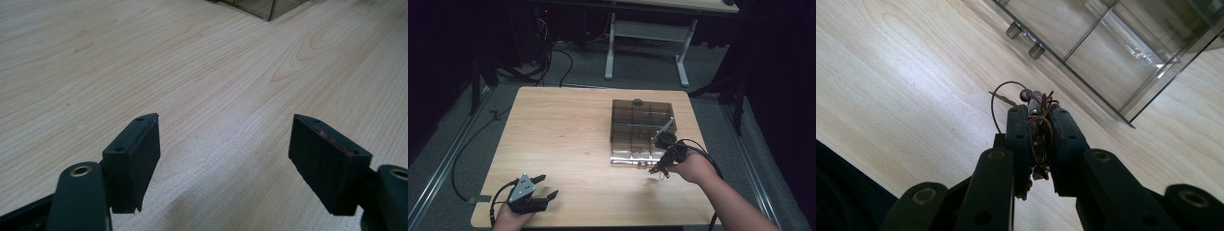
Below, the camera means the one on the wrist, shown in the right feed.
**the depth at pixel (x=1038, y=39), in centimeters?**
It's 16.8 centimeters away.

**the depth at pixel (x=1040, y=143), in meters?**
Its depth is about 0.095 meters.

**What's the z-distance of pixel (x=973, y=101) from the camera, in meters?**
Roughly 0.197 meters from the viewpoint.

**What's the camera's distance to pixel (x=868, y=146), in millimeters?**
About 204 millimeters.

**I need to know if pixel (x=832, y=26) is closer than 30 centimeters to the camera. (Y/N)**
Y

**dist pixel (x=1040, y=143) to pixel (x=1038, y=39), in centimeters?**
Just about 10.4 centimeters.

